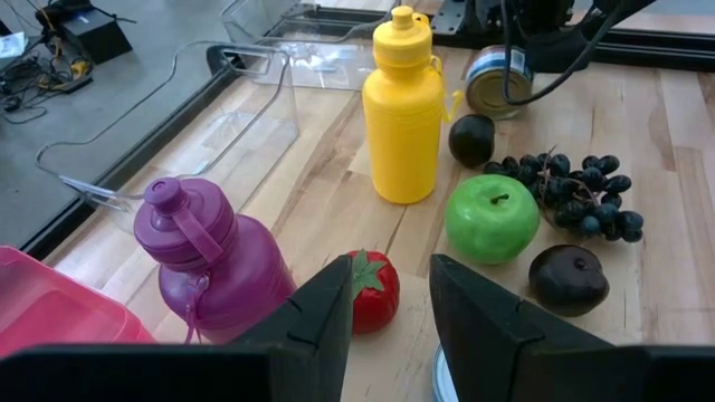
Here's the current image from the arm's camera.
**Quick one: tapping the green apple to move it nearer the small red tomato at pixel column 375, row 280. left or right side, as seen in the image?
A) right B) left**
A)

**After turning this image a quarter turn clockwise, is the small red tomato at pixel column 375, row 280 below or above the green apple?
A) below B) above**
B)

